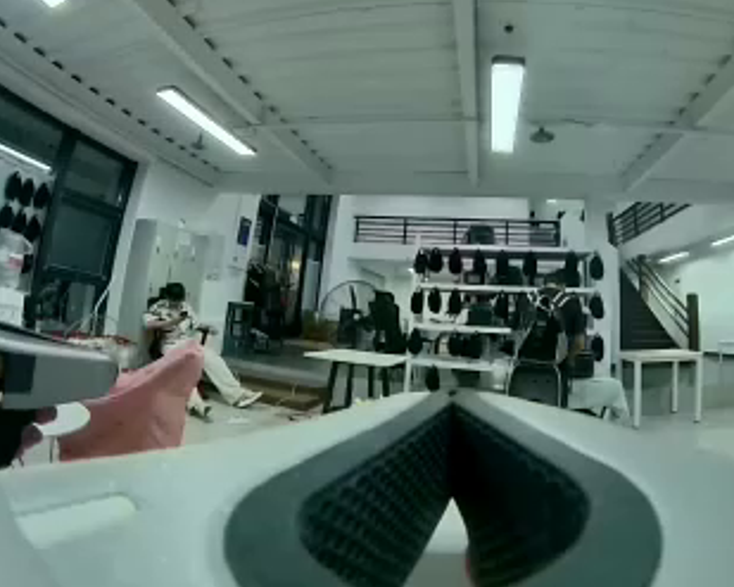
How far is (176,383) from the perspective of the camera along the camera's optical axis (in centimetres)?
167.8

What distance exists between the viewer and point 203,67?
2.351m

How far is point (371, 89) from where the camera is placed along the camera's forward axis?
2653mm

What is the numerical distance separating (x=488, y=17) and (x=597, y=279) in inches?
107.98

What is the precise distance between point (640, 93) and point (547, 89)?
79.0cm

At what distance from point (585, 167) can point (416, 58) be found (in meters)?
2.571

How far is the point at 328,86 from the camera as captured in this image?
106.57 inches

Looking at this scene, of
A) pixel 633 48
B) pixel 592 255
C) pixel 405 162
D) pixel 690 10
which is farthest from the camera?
pixel 405 162

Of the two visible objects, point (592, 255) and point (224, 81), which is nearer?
point (224, 81)

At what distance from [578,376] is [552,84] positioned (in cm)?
236.8

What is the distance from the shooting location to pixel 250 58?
2.436 meters

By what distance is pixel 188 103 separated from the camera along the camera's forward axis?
2517 mm

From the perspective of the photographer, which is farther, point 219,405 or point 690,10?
point 219,405

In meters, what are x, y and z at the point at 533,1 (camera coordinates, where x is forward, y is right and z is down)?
(1.457, 0.888, -1.649)

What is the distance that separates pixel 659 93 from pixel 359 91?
251.0 cm

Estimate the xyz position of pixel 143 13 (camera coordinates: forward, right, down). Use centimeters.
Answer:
(175.7, -153.5, -165.5)

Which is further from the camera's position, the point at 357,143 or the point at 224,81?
the point at 357,143

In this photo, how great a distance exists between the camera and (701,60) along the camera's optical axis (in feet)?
4.709

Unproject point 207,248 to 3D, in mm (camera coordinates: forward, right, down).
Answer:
(4905, -2195, -558)

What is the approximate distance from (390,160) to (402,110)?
3.719ft

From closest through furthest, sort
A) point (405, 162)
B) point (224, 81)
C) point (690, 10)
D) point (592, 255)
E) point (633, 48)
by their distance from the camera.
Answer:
1. point (690, 10)
2. point (633, 48)
3. point (224, 81)
4. point (592, 255)
5. point (405, 162)

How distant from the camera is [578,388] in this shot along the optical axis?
97.49 inches

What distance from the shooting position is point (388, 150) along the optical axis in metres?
3.816
